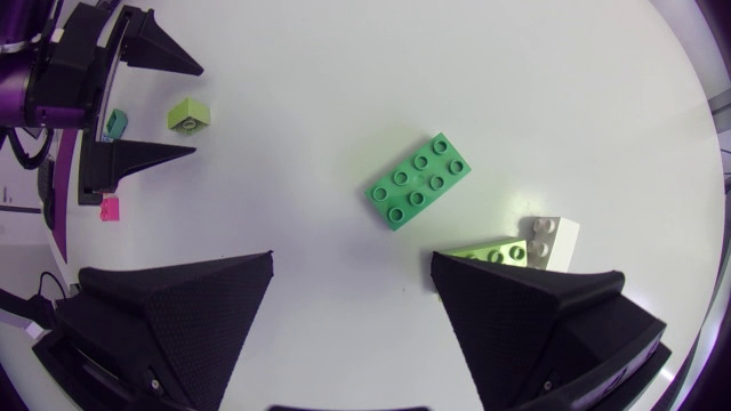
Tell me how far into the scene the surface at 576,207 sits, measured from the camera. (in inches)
5.8 inches.
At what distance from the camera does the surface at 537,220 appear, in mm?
150 millimeters.
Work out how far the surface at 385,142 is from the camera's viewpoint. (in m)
0.180 meters.
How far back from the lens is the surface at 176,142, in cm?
22.2 centimeters.
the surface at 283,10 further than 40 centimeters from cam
Nope.
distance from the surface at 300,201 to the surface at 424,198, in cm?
8.9 centimeters.
